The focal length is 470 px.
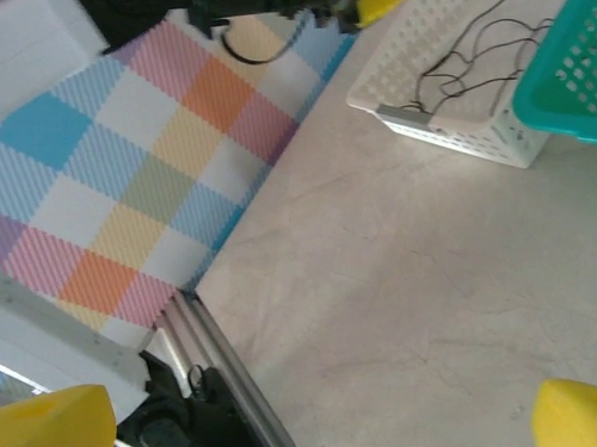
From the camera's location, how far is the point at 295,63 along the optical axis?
0.776 m

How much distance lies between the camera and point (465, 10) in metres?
0.557

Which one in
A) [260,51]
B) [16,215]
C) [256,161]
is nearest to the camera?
[16,215]

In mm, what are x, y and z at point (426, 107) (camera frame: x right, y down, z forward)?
(150, -135, 545)

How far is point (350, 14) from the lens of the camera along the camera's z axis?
399 mm

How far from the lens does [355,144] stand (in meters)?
0.621

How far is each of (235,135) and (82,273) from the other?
318 mm

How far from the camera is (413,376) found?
407 millimetres

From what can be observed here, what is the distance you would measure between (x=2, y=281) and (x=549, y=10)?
56.8 centimetres

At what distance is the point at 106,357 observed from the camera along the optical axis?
42.3 cm

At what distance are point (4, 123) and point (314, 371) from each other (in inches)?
19.70

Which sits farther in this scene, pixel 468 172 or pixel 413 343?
pixel 468 172

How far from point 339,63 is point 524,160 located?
481mm

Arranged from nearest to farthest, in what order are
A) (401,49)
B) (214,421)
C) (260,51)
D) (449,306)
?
(449,306)
(214,421)
(401,49)
(260,51)

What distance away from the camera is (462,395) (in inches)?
14.48

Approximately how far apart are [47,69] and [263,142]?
0.500 m

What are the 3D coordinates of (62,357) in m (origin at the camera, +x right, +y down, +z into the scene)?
(-0.195, 0.111, 0.391)

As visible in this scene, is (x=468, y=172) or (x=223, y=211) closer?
(x=468, y=172)

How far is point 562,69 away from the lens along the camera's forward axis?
0.330 metres

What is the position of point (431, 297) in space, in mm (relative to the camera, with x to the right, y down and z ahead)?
(124, 69, 431)

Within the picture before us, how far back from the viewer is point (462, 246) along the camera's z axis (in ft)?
1.410

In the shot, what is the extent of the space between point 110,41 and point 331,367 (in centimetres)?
35.5

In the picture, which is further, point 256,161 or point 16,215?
point 256,161
